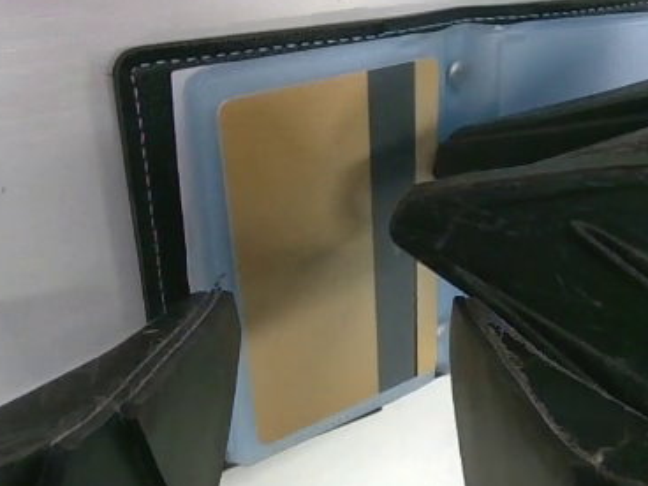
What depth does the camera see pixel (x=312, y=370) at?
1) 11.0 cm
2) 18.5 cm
2) 18.5 cm

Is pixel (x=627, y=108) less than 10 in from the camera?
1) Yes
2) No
1) Yes

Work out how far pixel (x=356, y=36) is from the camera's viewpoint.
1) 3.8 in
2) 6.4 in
2) 6.4 in

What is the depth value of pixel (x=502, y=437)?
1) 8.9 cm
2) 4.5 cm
1) 8.9 cm

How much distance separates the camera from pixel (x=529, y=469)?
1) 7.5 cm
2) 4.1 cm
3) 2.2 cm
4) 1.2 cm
1) 7.5 cm

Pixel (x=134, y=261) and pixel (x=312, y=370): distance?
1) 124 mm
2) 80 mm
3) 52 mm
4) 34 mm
3) 52 mm

